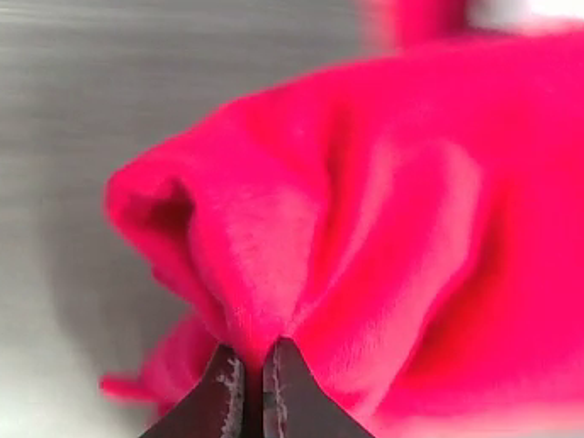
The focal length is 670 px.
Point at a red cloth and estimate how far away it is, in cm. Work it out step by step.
Position in the image: (523, 231)
Edge pixels: (450, 43), (475, 426)
Apparent size = sqrt((475 - 450)^2 + (426 - 43)^2) = 384 px
Real size ≈ 9.5 cm
Depth = focal length * real size / apparent size = 670 * 9.5 / 384 = 16.6 cm
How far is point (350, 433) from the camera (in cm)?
9.0
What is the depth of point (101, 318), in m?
0.250
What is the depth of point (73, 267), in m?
0.241
